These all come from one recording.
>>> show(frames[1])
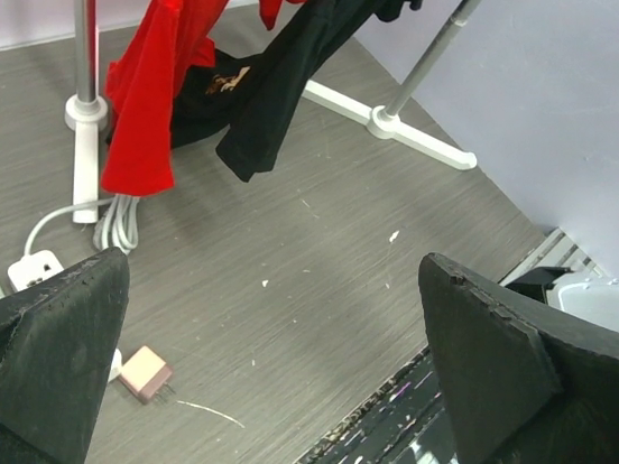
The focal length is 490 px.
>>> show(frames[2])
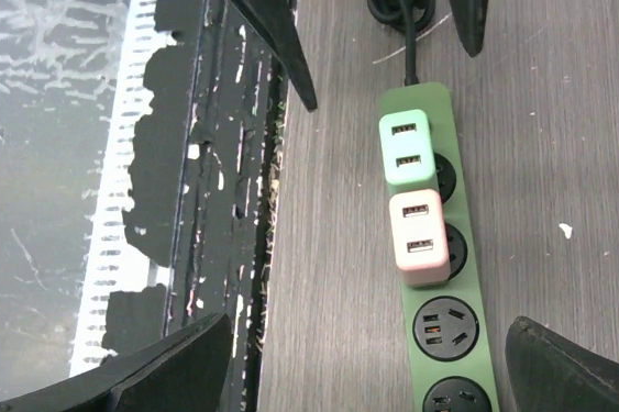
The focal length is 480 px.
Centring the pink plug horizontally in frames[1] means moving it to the right.
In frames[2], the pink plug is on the right.
